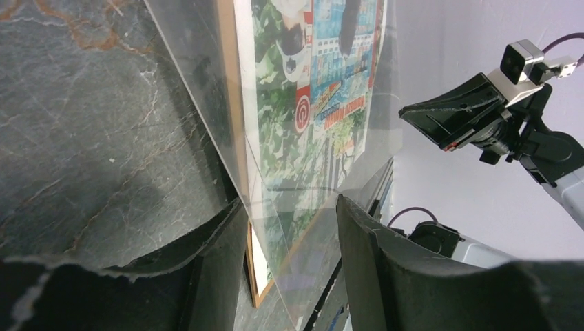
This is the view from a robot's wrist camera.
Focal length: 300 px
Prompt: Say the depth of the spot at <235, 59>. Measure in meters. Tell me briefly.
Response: The camera is separated from the spot at <235, 59> by 0.143 m.

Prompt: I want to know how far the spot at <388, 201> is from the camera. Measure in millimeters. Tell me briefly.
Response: From where the picture was taken, the spot at <388, 201> is about 784 mm away.

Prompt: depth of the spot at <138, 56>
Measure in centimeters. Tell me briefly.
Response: From where the picture was taken, the spot at <138, 56> is about 12.4 cm away.

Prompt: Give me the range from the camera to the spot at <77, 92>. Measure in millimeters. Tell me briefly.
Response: The camera is separated from the spot at <77, 92> by 104 mm.

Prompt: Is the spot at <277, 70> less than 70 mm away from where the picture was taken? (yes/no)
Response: No.

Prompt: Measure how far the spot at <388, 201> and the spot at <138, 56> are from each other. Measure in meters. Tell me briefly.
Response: A string stretched from the spot at <388, 201> to the spot at <138, 56> would measure 0.741 m.

